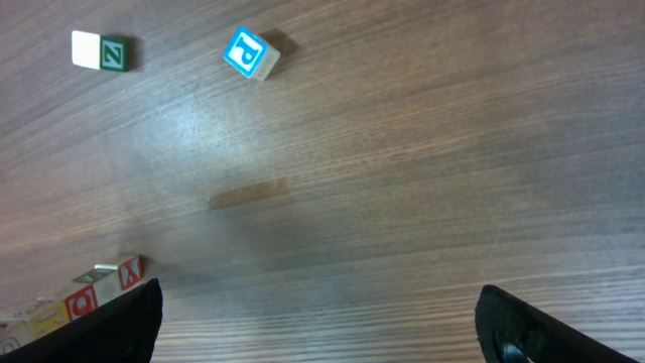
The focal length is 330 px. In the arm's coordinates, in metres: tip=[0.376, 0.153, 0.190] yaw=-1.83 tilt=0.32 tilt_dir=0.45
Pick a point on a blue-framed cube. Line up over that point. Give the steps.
Blue-framed cube: at (252, 55)
Going straight down, the gripper lands at: (369, 179)
Gap right in the image ~ -0.093 m
Gap up in the image ~ 0.102 m
Image right, in the arm's axes = (cos(yaw), sin(yaw)) = (cos(-1.83), sin(-1.83)) = (-0.256, -0.967)
Image up, in the arm's axes = (-sin(yaw), cos(yaw)) = (0.967, -0.256)
Move = gap right * image right + gap up * image up = -0.093 * (-0.256, -0.967) + 0.102 * (0.967, -0.256) = (0.122, 0.064) m
New position = tip + move = (0.376, 0.153) + (0.122, 0.064) = (0.498, 0.217) m
Length of the move = sqrt(0.122**2 + 0.064**2) = 0.138 m
Lined up before the move (within 0.02 m)? 0.138 >= 0.02, so no
